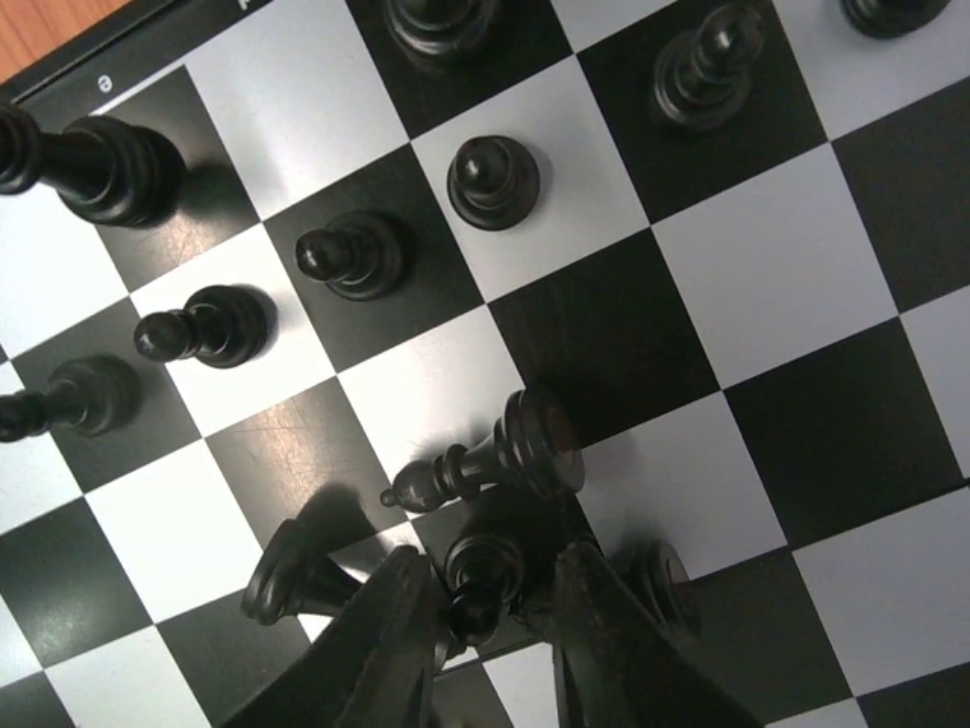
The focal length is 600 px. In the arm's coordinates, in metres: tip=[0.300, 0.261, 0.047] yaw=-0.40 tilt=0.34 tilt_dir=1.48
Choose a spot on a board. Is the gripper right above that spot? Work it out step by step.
Board: at (738, 299)
Going straight down, the gripper lands at: (499, 542)
Gap right in the picture ≈ 0.041 m
Gap up in the picture ≈ 0.044 m
Picture right, in the arm's axes = (cos(yaw), sin(yaw)) = (cos(-0.40), sin(-0.40)) = (0.921, -0.389)
Picture up, in the arm's axes = (-sin(yaw), cos(yaw)) = (0.389, 0.921)
Move = gap right × picture right + gap up × picture up = 0.041 × (0.921, -0.389) + 0.044 × (0.389, 0.921) = (0.055, 0.025) m
Goal = tip + move = (0.300, 0.261) + (0.055, 0.025) = (0.355, 0.286) m
Length of the move = √(0.055² + 0.025²) = 0.060 m
Lined up (within 0.02 m)? 0.060 ≥ 0.02, so no
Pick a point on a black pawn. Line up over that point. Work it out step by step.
Black pawn: at (220, 329)
Going straight down, the gripper lands at: (499, 542)
Gap right in the picture ≈ -0.050 m
Gap up in the picture ≈ 0.038 m
Picture right, in the arm's axes = (cos(yaw), sin(yaw)) = (cos(-0.40), sin(-0.40)) = (0.921, -0.389)
Picture up, in the arm's axes = (-sin(yaw), cos(yaw)) = (0.389, 0.921)
Move = gap right × picture right + gap up × picture up = -0.050 × (0.921, -0.389) + 0.038 × (0.389, 0.921) = (-0.031, 0.054) m
Goal = tip + move = (0.300, 0.261) + (-0.031, 0.054) = (0.269, 0.315) m
Length of the move = √((-0.031)² + 0.054²) = 0.062 m
Lined up before moving (within 0.02 m)? 0.062 ≥ 0.02, so no
